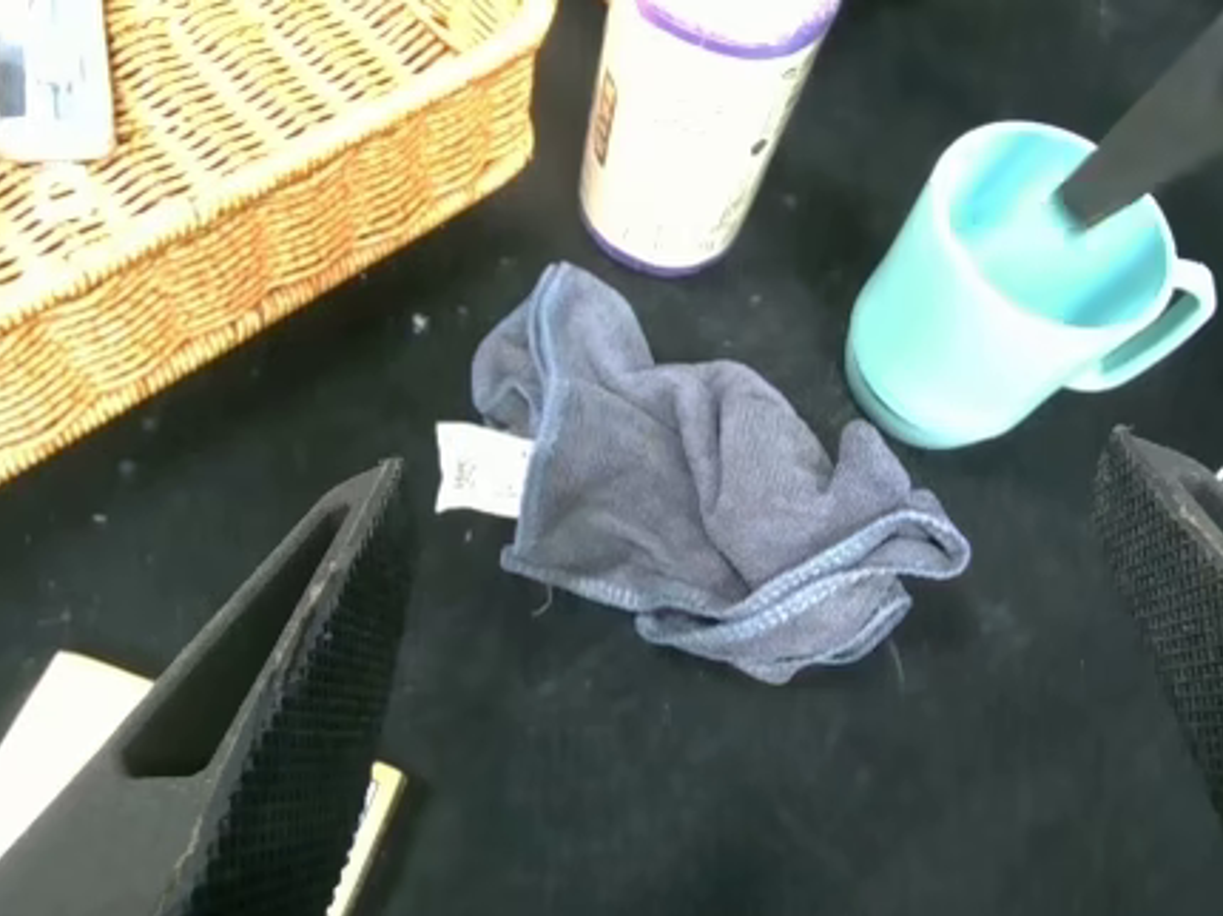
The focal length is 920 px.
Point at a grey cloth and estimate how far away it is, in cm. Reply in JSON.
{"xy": [695, 522], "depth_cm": 27.2}
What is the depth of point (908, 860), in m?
0.281
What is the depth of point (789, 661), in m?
0.281
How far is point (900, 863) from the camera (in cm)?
28.0
